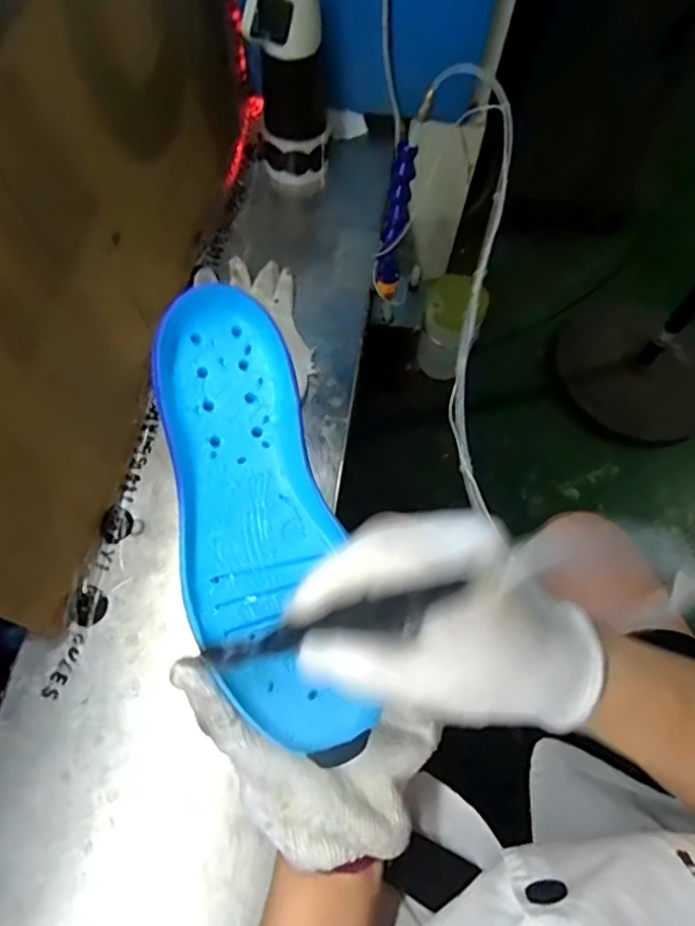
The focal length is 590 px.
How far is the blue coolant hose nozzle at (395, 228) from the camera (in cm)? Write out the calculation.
Edge pixels: (408, 141), (383, 299)
Actual span ≈ 17.7 cm
Apparent span = √((408 - 383)² + (299 - 141)²) = 160 px
Depth = focal length · actual span / apparent span = 590 · 17.7 / 160 = 65.3 cm
